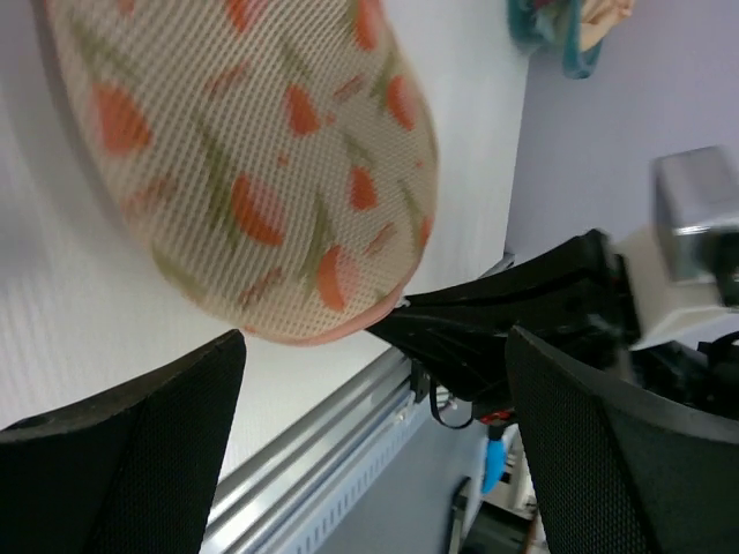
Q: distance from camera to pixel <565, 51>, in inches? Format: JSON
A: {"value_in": 20.0}
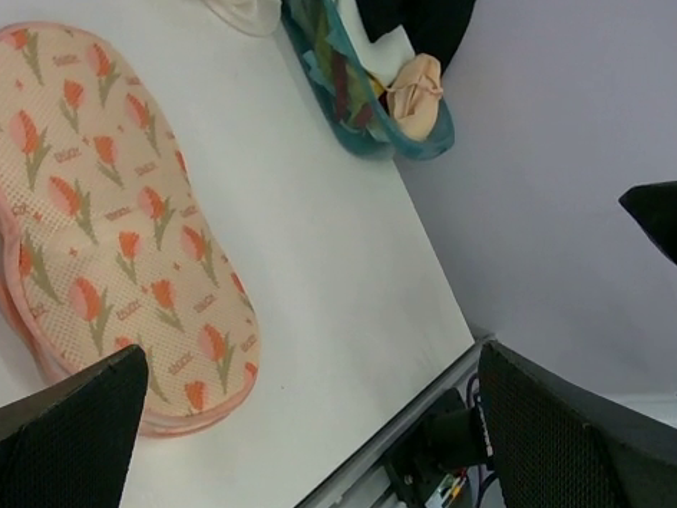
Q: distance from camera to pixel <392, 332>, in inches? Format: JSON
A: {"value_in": 27.0}
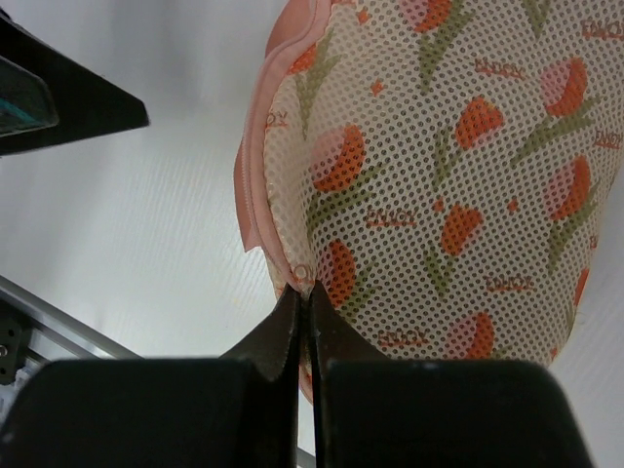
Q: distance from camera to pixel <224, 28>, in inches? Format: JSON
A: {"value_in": 9.6}
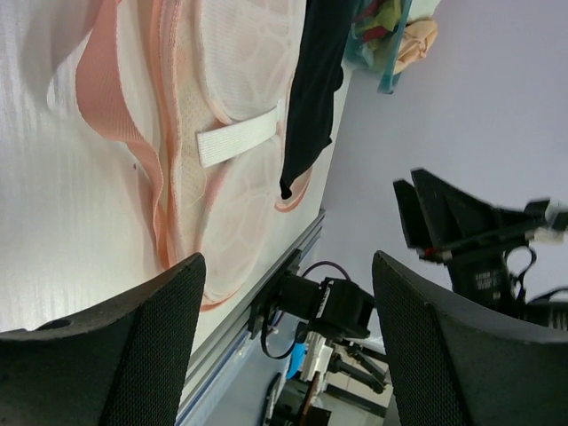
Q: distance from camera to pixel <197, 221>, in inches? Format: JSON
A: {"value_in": 9.0}
